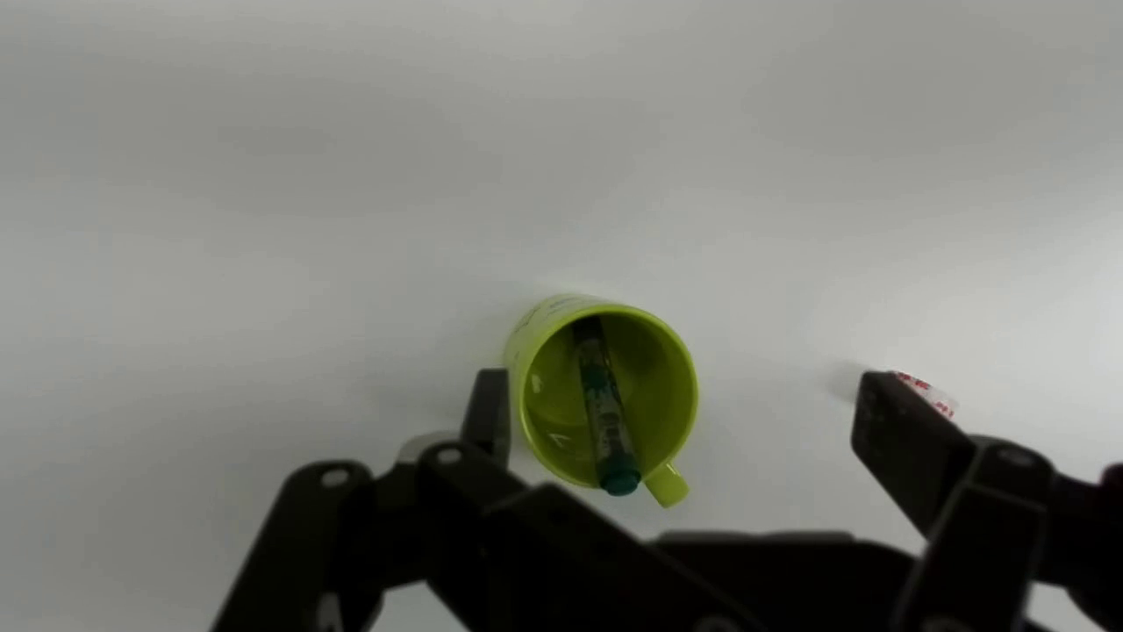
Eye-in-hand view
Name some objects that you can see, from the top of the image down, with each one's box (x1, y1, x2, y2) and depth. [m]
green mug: [504, 294, 698, 507]; 0.344 m
green marker: [571, 317, 640, 496]; 0.275 m

